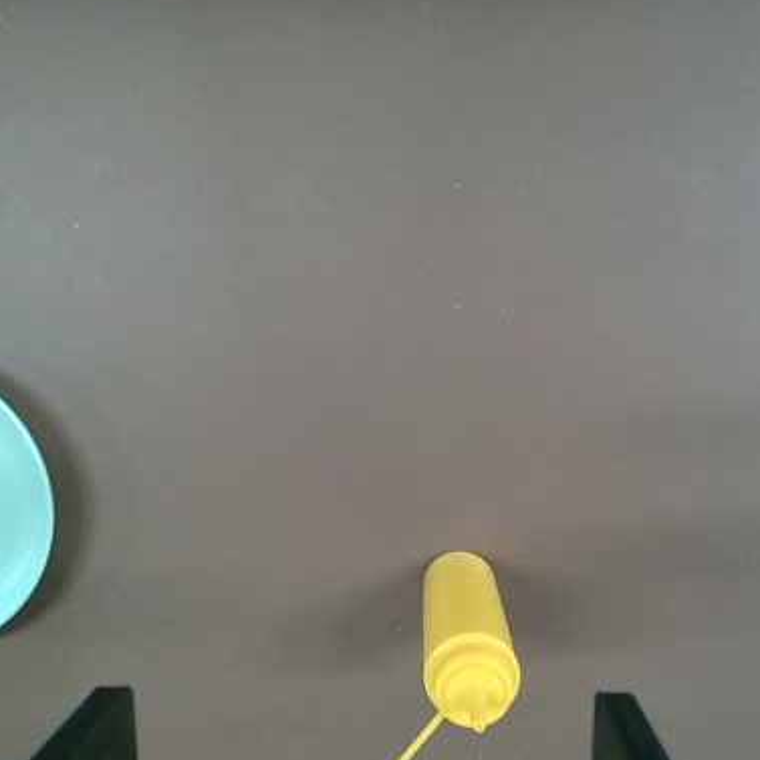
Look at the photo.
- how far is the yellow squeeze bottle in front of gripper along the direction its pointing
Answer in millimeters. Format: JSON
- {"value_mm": 204}
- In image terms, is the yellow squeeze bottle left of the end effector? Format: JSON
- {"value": false}
